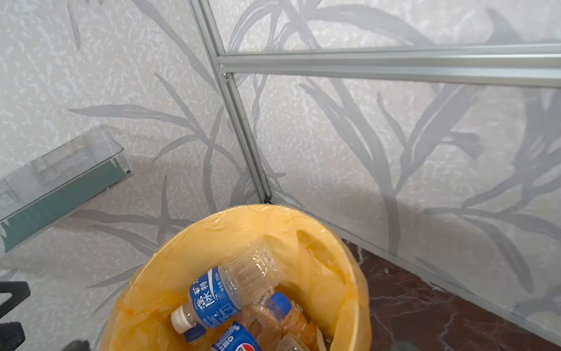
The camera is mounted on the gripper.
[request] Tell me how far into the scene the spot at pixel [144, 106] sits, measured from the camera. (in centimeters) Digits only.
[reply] 62.8
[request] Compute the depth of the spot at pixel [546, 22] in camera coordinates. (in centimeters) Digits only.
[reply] 33.5
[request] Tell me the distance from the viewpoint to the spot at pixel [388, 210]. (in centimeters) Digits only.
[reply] 62.2
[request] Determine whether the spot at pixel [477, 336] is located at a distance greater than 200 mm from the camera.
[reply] Yes.
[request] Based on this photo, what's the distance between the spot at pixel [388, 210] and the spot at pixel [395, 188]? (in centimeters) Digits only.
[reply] 6.0
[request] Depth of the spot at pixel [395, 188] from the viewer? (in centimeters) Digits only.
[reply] 58.0
